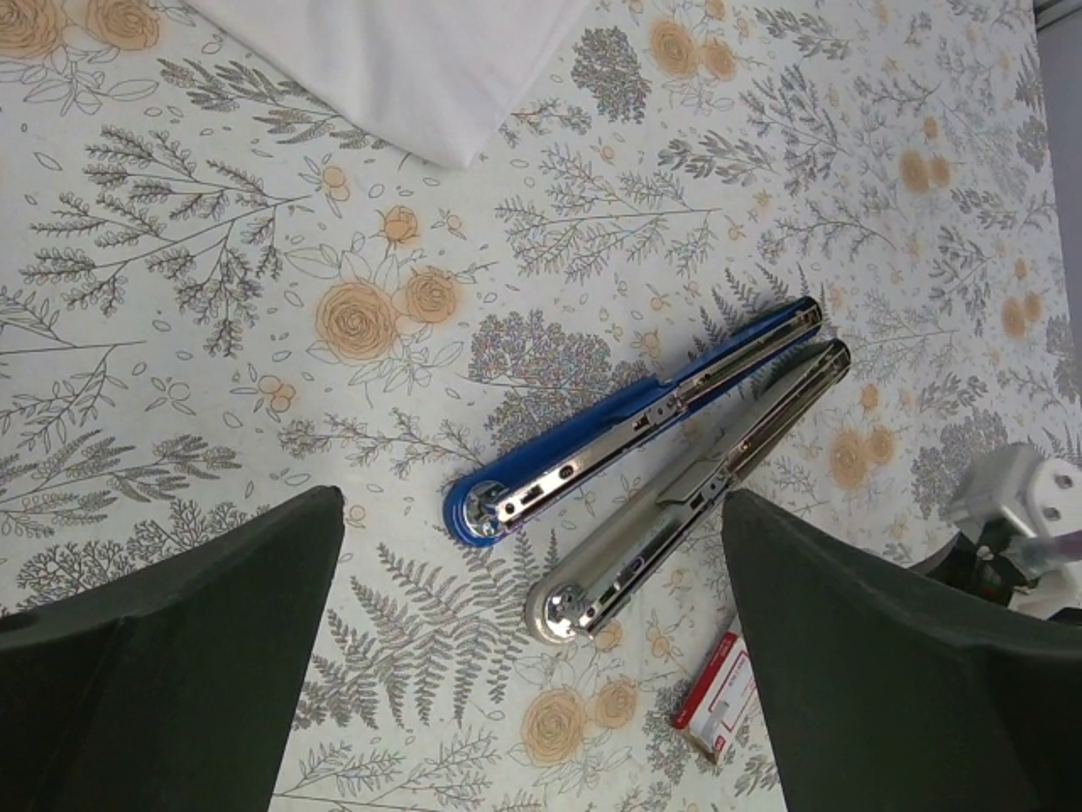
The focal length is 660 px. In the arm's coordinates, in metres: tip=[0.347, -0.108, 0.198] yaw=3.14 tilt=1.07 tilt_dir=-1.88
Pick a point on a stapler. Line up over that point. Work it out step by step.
Stapler: at (634, 411)
Going straight down, the gripper lands at: (342, 494)
Error right in the image: about 0.150 m
Error up in the image: about 0.045 m
Image right, in the arm's axes = (cos(yaw), sin(yaw)) = (cos(3.14), sin(3.14)) = (-1.000, 0.002)
Image up, in the arm's axes = (-sin(yaw), cos(yaw)) = (-0.002, -1.000)
Move = error right * image right + error up * image up = 0.150 * (-1.000, 0.002) + 0.045 * (-0.002, -1.000) = (-0.150, -0.045) m
New position = tip + move = (0.347, -0.108) + (-0.150, -0.045) = (0.197, -0.153) m
Distance to move = sqrt((-0.150)^2 + (-0.045)^2) = 0.157 m
Lined up to begin with (within 0.02 m)? 0.157 >= 0.02, so no
